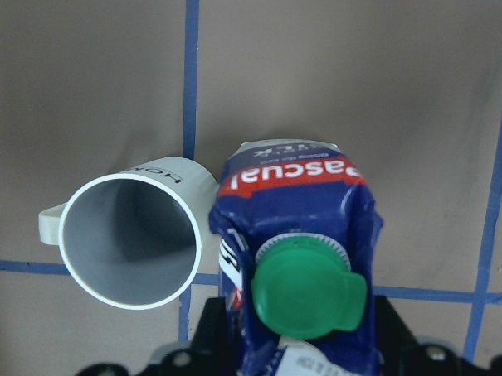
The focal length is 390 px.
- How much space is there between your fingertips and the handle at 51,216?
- ~16.6 centimetres
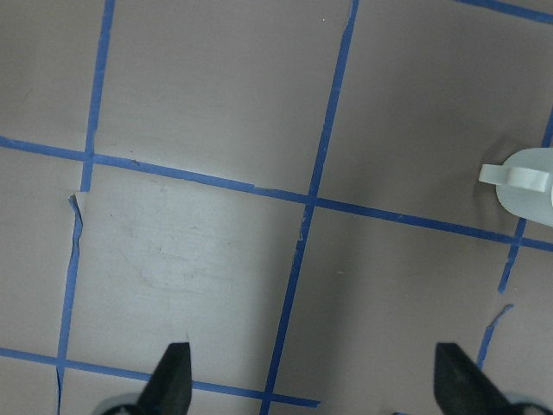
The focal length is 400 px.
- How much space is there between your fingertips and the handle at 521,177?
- ~30.4 centimetres
